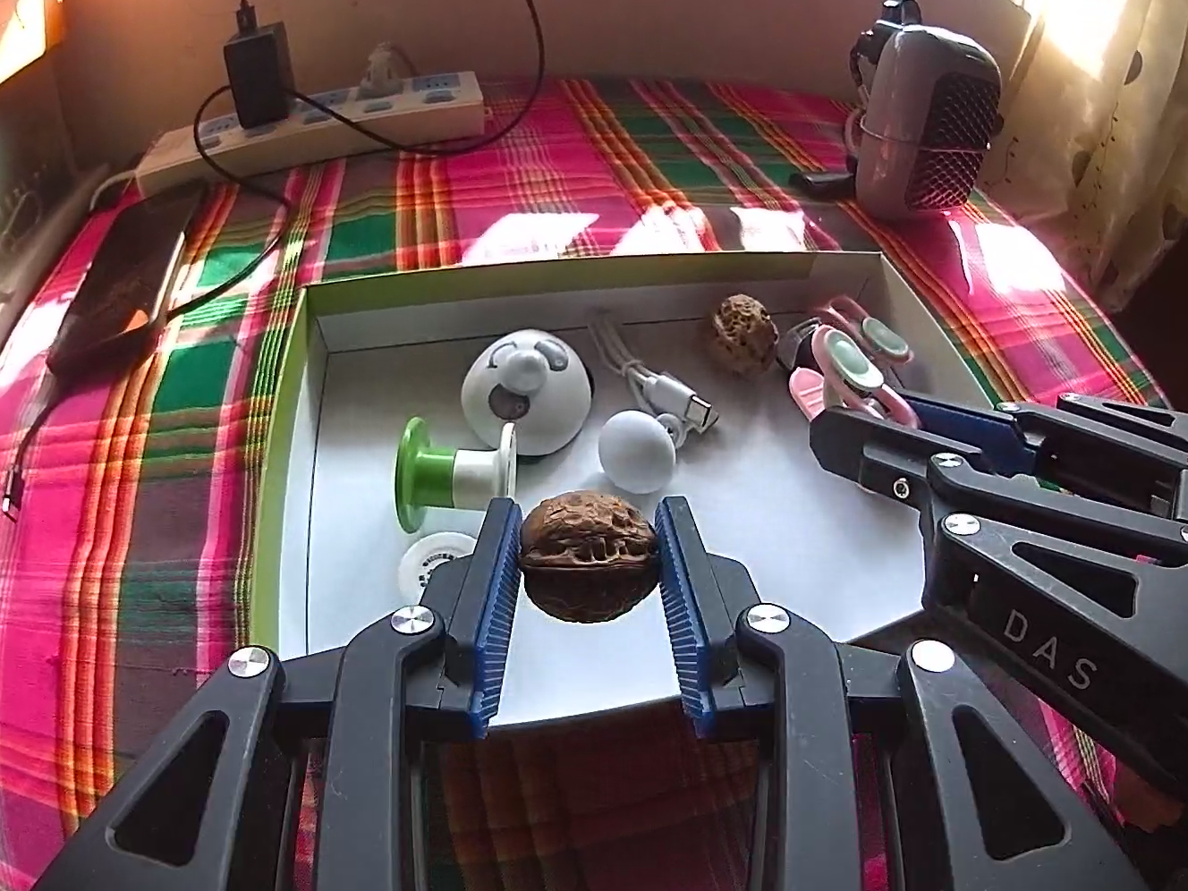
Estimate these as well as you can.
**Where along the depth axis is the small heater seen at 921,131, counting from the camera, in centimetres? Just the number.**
25.2

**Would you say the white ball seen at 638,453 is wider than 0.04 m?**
No.

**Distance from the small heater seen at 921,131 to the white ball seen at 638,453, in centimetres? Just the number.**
25.8

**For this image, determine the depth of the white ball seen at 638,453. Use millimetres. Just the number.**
160

